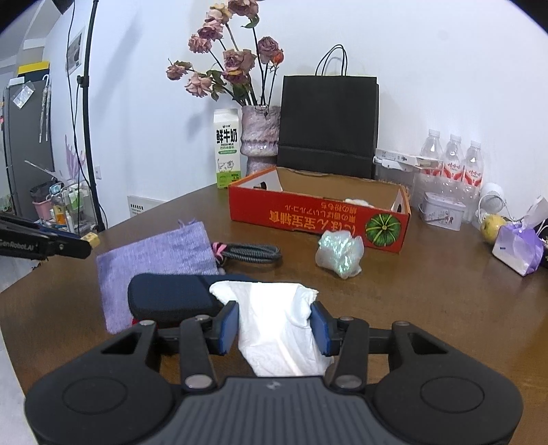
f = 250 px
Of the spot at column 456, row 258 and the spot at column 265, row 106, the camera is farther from the spot at column 265, row 106.
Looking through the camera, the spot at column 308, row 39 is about 0.560 m away.
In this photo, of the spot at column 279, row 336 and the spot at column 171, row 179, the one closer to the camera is the spot at column 279, row 336.
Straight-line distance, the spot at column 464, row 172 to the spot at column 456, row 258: 0.287 m.
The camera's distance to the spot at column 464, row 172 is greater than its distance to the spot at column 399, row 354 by 0.425 m.
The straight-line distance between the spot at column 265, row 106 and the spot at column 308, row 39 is 0.272 m.
